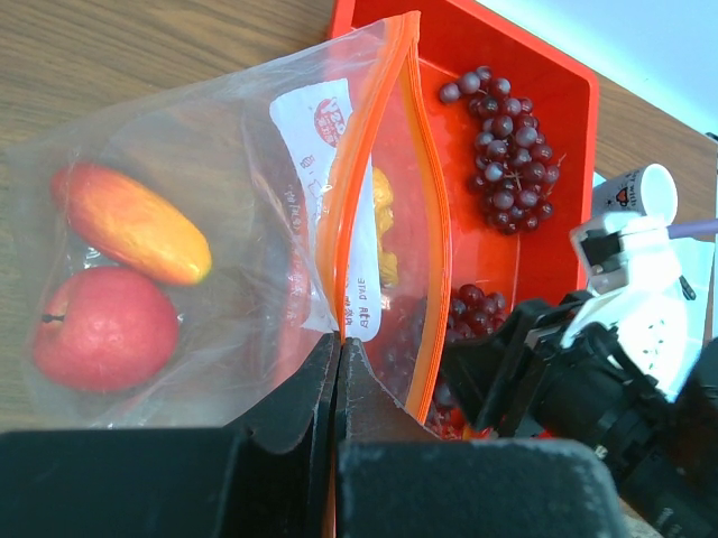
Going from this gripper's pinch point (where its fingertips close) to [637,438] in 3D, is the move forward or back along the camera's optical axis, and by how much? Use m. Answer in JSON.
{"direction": "forward", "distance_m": 0.065}

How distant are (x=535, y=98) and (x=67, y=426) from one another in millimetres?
522

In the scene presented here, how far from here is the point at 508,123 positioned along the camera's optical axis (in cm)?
42.4

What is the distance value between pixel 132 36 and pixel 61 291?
0.200 m

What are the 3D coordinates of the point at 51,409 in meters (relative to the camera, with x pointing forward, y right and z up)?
(0.290, -0.211, -0.092)

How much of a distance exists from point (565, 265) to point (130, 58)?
420 millimetres

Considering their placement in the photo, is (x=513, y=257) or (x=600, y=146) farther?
(x=600, y=146)

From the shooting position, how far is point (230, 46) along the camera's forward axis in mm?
357

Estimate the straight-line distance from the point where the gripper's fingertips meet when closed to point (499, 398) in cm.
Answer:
16.3

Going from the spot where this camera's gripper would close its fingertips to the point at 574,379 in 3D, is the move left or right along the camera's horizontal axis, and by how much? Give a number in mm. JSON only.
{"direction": "right", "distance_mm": 124}

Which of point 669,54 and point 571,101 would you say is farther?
point 669,54

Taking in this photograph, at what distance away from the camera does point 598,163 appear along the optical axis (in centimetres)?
56.6

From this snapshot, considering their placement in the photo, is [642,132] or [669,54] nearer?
[669,54]

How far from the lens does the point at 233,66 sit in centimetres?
35.6

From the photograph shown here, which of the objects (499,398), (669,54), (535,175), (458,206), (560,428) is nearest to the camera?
(560,428)

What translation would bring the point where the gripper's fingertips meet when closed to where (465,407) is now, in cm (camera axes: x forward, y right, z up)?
(15.7, 7.7, -7.0)

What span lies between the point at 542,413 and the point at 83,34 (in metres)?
0.400

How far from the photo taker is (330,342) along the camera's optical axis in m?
0.133

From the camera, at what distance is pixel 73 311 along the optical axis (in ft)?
0.817

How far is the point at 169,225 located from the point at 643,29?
0.576 meters

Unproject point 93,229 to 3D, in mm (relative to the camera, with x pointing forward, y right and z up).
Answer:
(262, -165, 26)

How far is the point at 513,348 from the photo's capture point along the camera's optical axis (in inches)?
10.14

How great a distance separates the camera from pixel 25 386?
0.285m

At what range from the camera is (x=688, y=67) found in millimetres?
573

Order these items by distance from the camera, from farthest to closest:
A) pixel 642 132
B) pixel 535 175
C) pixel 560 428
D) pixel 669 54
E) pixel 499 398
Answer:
pixel 642 132
pixel 669 54
pixel 535 175
pixel 499 398
pixel 560 428

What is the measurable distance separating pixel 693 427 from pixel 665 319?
1.663 ft

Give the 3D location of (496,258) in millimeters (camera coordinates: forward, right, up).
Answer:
(471, 140, 15)
